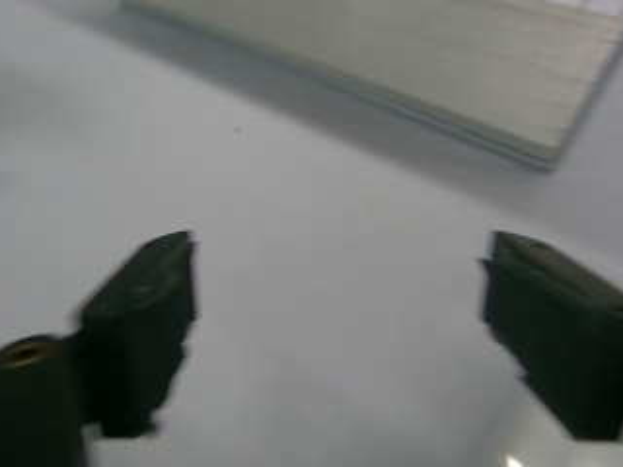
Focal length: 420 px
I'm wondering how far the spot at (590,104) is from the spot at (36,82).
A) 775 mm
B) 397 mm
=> B
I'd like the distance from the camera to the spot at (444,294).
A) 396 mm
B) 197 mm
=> B
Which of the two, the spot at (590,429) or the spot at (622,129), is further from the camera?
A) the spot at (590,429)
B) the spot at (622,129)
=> B
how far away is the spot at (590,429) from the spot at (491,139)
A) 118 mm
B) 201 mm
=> B
